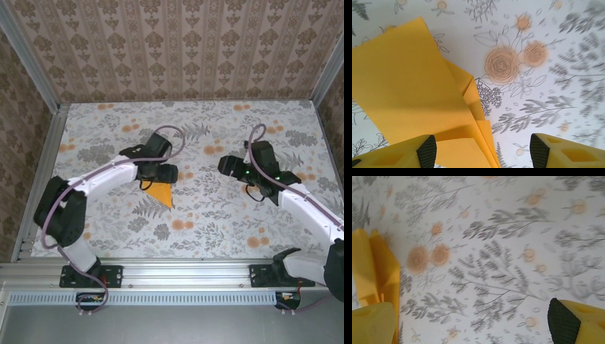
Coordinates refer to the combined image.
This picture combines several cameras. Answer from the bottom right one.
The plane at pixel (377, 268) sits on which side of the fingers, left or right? Left.
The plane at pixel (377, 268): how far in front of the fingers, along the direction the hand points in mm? 209 mm.
